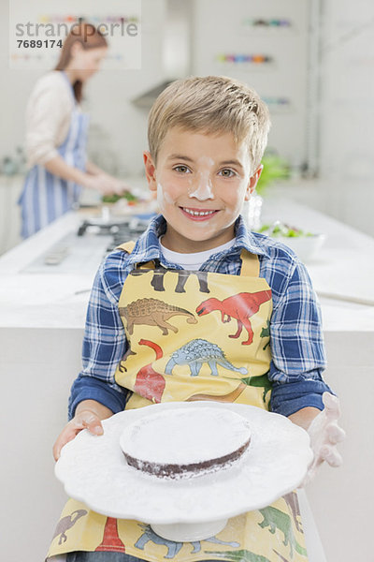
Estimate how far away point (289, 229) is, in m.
1.678
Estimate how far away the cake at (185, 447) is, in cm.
76.9
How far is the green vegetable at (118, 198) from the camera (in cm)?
305.1
